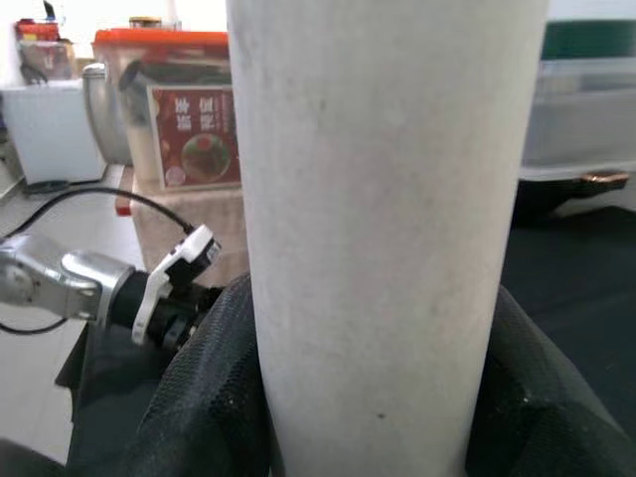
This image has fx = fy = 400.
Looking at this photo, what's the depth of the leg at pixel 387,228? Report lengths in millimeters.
51 millimeters
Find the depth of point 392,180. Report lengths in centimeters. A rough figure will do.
5 centimeters
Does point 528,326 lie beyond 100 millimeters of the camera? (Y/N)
N
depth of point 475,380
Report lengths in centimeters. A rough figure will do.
6 centimeters
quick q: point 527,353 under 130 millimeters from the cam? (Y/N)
Y
